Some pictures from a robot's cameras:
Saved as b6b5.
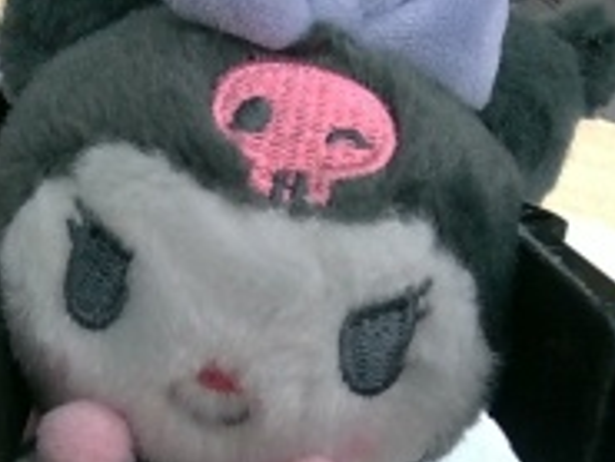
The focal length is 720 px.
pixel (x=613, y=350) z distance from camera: 8.5 cm
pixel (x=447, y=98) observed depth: 9.9 cm
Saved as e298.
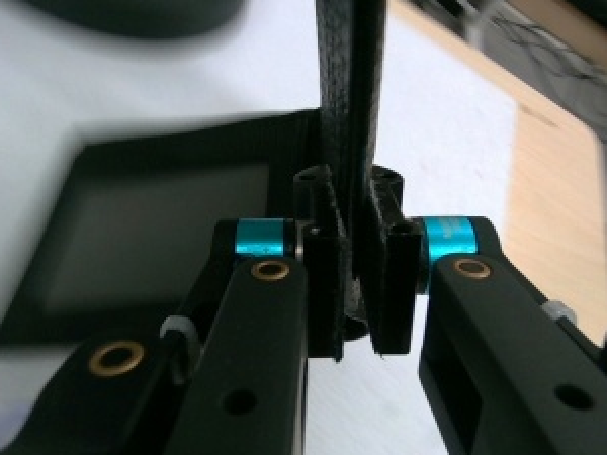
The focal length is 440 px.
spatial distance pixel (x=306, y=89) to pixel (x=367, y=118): 18.4 cm
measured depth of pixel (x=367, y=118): 8.4 cm
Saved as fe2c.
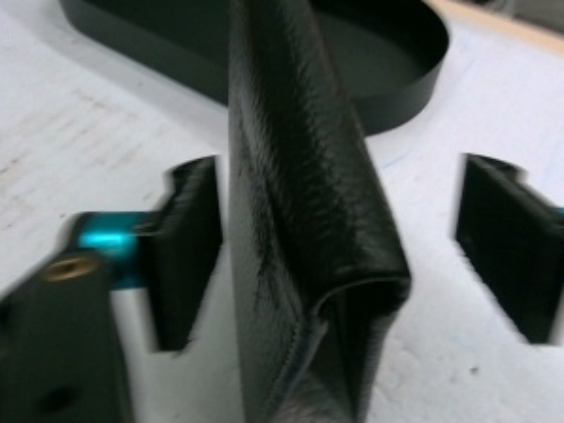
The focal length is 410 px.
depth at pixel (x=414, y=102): 23.2 cm
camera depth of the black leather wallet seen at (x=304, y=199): 6.9 cm
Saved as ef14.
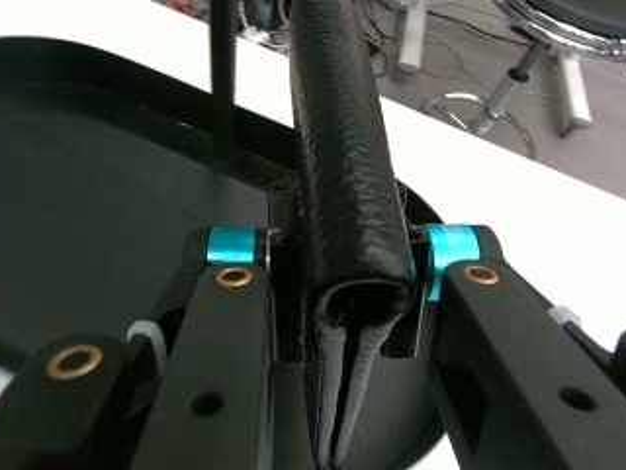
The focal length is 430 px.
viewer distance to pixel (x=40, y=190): 19.3 cm
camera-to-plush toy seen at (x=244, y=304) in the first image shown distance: 8.3 cm
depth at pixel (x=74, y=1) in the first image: 10.3 cm
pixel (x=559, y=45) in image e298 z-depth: 216.5 cm
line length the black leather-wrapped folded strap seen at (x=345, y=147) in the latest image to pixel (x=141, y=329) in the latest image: 5.1 cm
